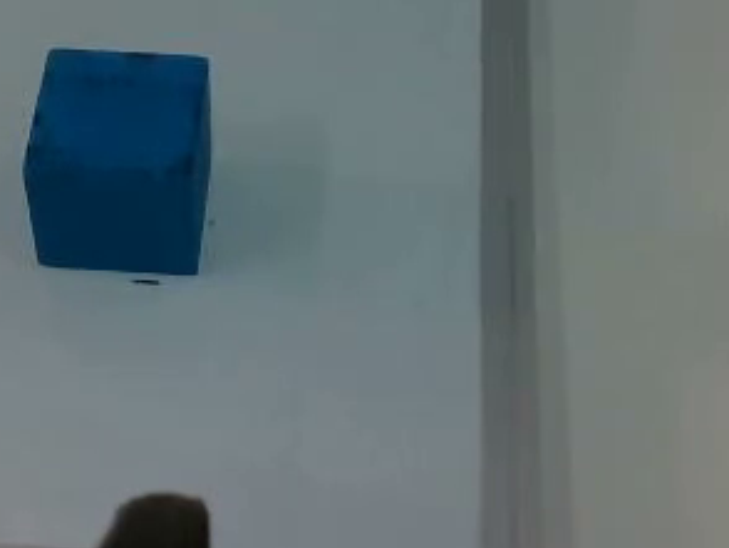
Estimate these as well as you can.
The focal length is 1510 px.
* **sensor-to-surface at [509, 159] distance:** 49.9 cm.
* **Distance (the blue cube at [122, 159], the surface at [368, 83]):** 11.8 cm.
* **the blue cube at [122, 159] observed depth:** 42.7 cm.
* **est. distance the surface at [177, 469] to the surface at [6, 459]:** 4.9 cm.
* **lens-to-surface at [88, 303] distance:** 45.7 cm.
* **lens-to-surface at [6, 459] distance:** 42.5 cm.
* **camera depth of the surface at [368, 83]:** 51.5 cm.
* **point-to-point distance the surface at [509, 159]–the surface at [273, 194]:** 7.9 cm.
